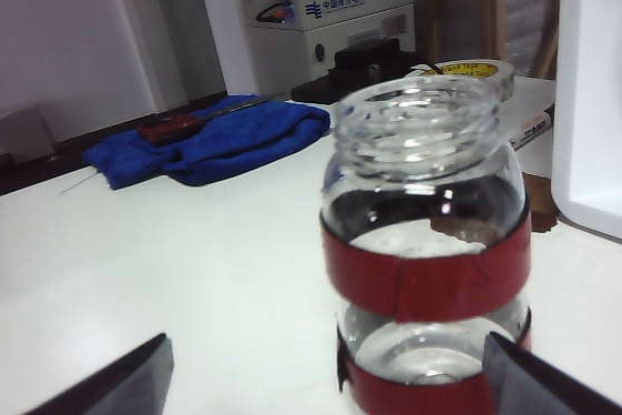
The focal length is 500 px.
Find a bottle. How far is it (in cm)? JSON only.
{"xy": [426, 220], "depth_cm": 13.0}
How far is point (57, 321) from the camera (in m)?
0.319
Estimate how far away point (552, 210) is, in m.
0.341
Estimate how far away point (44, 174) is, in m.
2.970
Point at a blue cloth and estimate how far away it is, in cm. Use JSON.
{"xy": [246, 139], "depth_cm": 48.9}
